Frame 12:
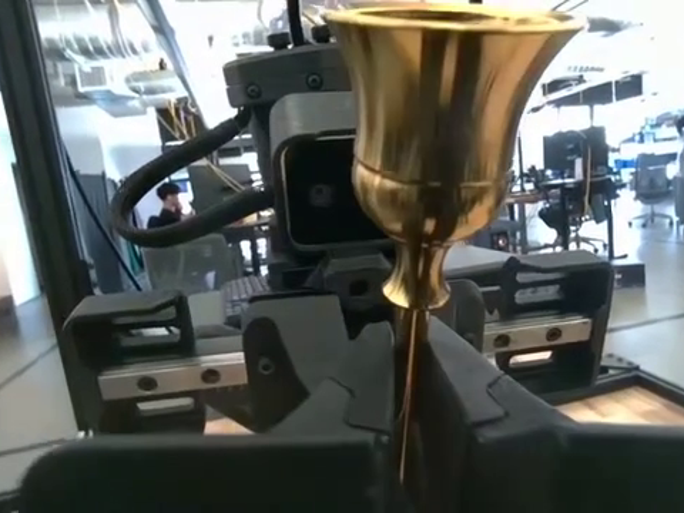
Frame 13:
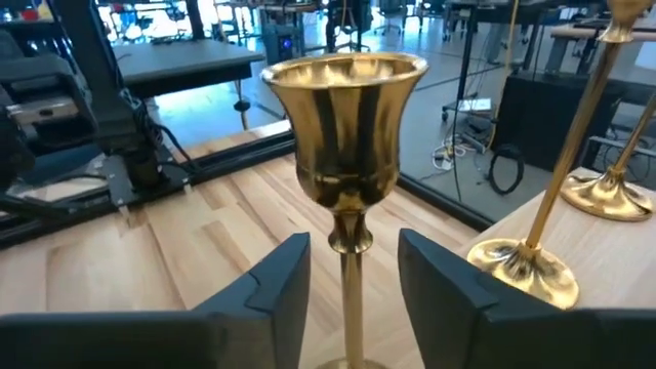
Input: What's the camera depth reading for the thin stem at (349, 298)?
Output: approx. 10 cm
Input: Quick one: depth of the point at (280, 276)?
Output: approx. 7 cm
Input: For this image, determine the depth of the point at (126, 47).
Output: approx. 115 cm
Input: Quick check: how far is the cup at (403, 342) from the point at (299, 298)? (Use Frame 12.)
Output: approx. 5 cm
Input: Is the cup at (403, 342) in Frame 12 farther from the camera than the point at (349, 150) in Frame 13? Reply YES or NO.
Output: YES
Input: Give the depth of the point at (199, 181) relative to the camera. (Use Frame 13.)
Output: approx. 63 cm
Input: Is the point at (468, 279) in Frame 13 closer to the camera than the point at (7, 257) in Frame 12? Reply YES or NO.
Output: YES
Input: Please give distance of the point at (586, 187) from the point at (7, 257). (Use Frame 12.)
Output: approx. 619 cm
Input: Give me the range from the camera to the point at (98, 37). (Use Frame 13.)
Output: approx. 46 cm
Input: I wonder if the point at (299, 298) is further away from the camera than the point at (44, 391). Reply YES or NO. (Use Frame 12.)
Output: NO
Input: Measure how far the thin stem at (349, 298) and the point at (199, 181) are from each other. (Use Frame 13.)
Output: approx. 59 cm
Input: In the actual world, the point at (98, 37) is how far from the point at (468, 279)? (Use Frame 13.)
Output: approx. 57 cm
